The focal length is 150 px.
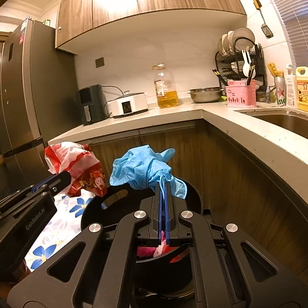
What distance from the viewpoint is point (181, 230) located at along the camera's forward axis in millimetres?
73

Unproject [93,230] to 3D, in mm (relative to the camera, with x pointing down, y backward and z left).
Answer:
(43, -68, 35)

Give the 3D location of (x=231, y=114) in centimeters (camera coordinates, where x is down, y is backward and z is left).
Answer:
(-14.0, -44.0, -26.9)

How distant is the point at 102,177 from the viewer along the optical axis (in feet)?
0.550

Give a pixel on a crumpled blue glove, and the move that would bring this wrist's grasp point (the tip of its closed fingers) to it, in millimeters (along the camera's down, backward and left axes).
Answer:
(140,165), offset (-23, -3, 21)

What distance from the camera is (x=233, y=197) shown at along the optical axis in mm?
461

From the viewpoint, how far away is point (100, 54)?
104.2cm

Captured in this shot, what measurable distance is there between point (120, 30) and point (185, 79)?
0.714 metres

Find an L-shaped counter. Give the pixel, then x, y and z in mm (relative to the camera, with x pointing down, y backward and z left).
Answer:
(270, 147), at (-11, -182, -194)

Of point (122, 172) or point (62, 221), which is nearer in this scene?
point (122, 172)

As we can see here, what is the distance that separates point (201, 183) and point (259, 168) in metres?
0.603

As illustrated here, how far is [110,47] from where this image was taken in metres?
1.018

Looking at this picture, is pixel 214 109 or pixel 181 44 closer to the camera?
pixel 214 109

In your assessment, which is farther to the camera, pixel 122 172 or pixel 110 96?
pixel 110 96

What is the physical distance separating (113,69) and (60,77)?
49.0 cm

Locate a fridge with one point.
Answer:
[22,94]

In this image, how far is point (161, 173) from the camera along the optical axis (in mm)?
125

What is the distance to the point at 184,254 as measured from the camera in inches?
6.92

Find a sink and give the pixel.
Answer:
(292,123)

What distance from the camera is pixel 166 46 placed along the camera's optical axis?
1.001 meters

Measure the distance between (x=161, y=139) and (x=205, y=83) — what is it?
0.767m
